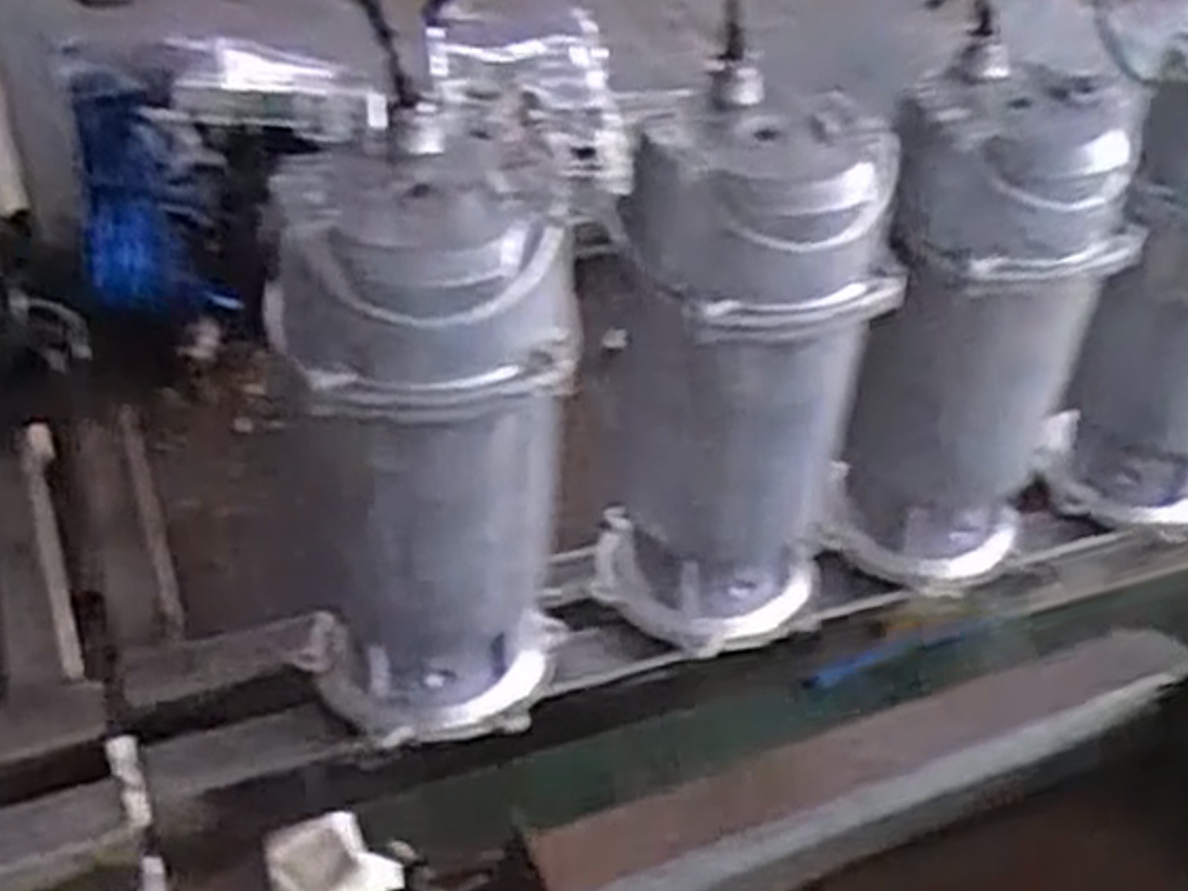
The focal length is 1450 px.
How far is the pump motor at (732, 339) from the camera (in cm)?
79.5
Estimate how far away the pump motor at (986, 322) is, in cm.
82.0
